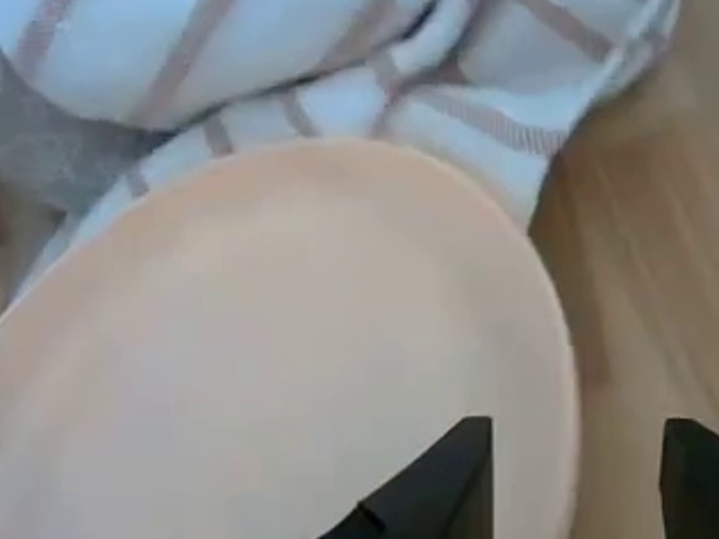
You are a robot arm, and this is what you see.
Judging by eye, the point at (633, 32) is 20.7 cm from the camera.
Judging by eye, the point at (356, 335) is 20.2 cm from the camera.
Judging by eye, the point at (271, 101) is 21.9 cm from the camera.
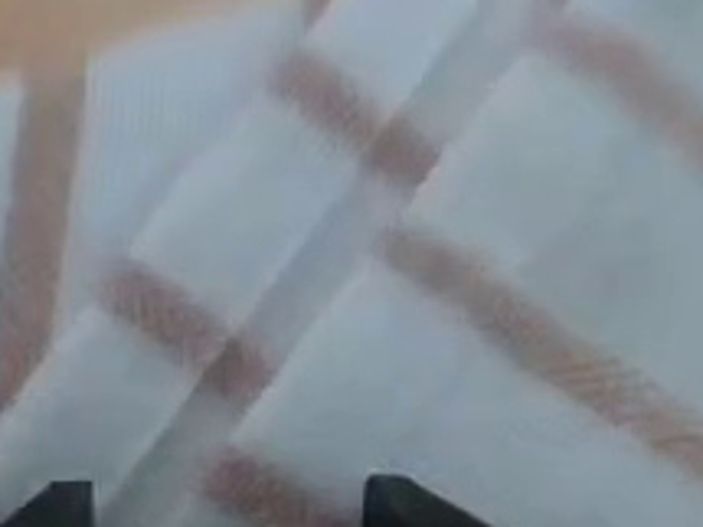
Judging by eye, the point at (358, 126) is 13.6 cm from the camera.
Judging by eye, the point at (273, 224) is 13.0 cm from the camera.
Judging by eye, the point at (256, 443) is 12.1 cm from the camera.
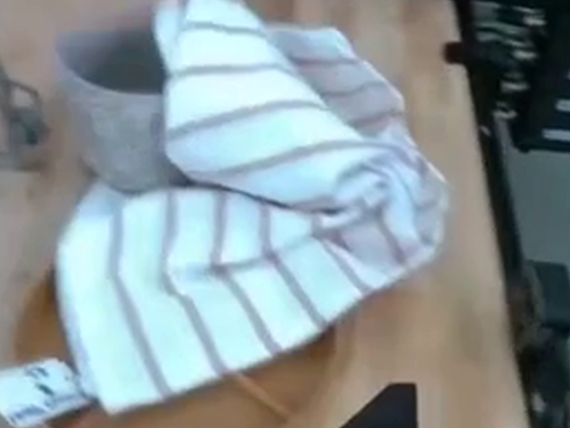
Judging by eye, the point at (16, 218) is 51.2 cm from the camera.
Judging by eye, the point at (271, 358) is 42.8 cm from the camera.
Judging by eye, the point at (5, 424) is 40.5 cm from the camera.
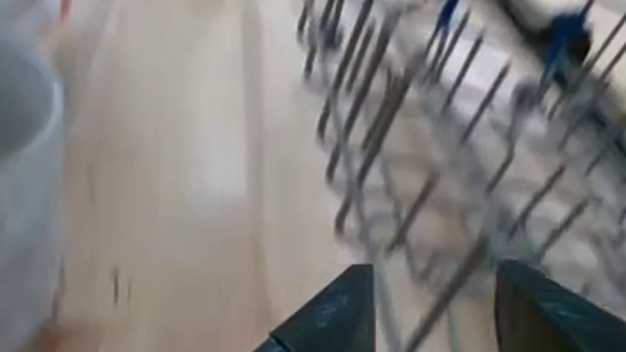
Judging by eye, the point at (474, 310) is 29.0 cm from the camera.
Judging by eye, the point at (499, 163) is 41.2 cm from the camera.
Judging by eye, the point at (284, 282) is 27.6 cm from the camera.
